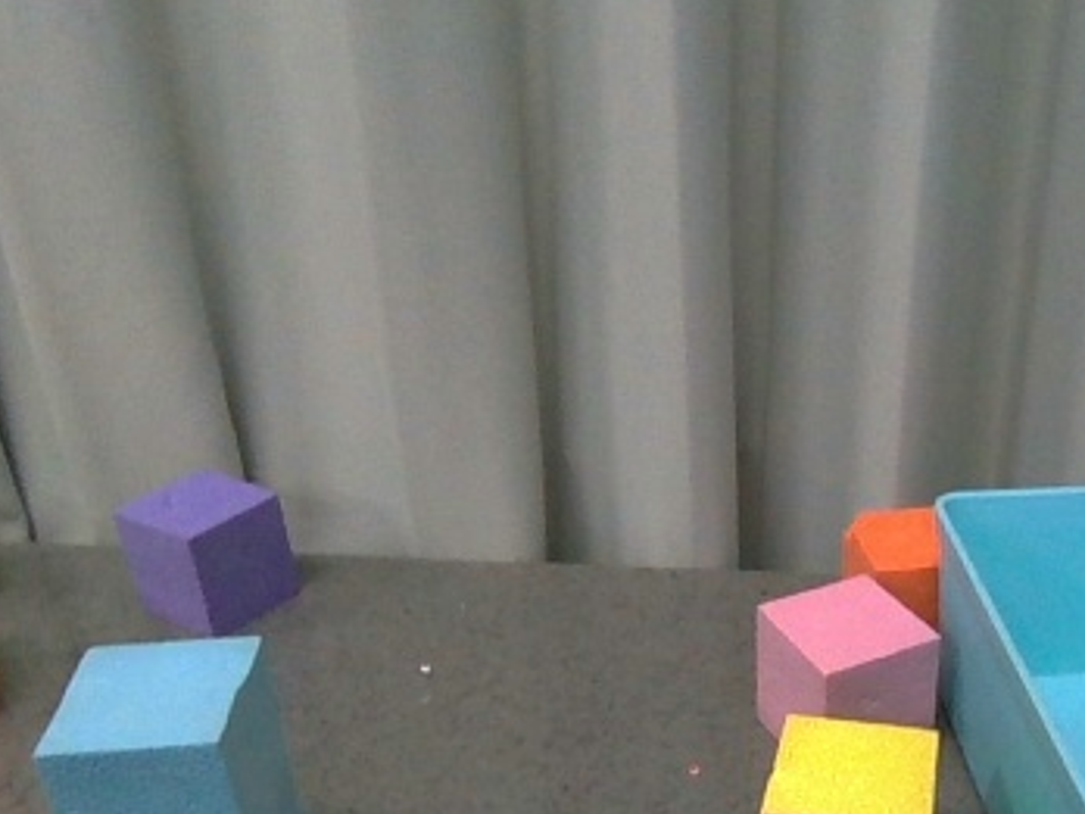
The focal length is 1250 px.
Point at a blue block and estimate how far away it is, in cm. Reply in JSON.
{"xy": [160, 759], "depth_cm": 38.3}
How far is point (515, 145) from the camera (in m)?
0.625
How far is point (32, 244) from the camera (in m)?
0.614
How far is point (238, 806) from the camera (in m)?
0.398
